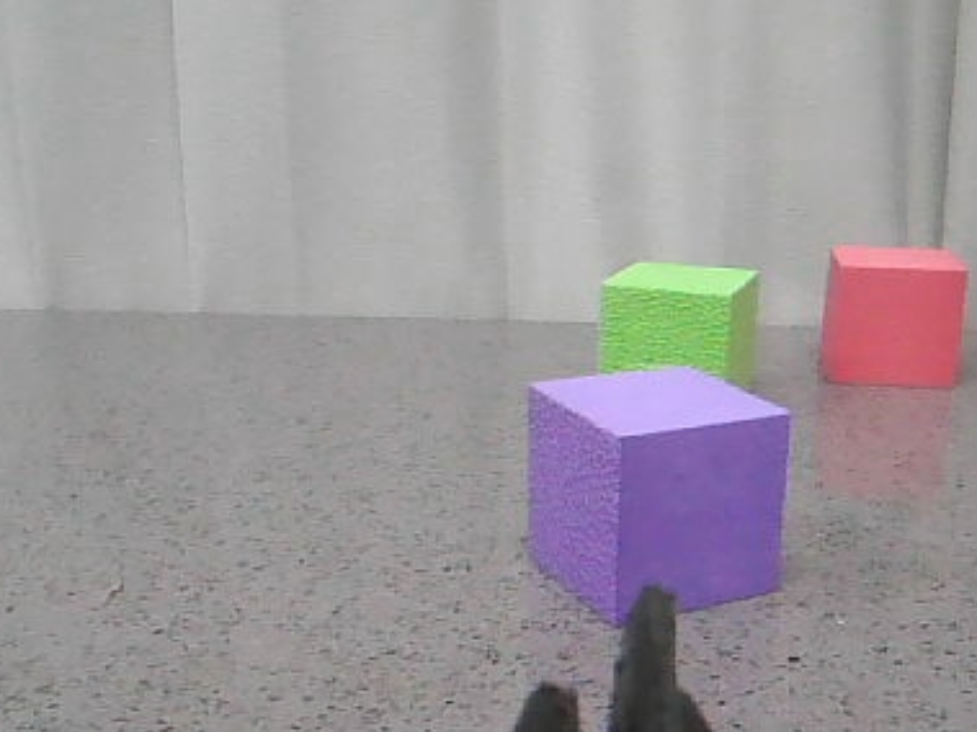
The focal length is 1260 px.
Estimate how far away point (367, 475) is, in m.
0.493
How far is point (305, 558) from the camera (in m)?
0.417
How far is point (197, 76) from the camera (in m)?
0.708
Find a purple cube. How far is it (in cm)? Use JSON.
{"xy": [658, 467], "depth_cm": 36.2}
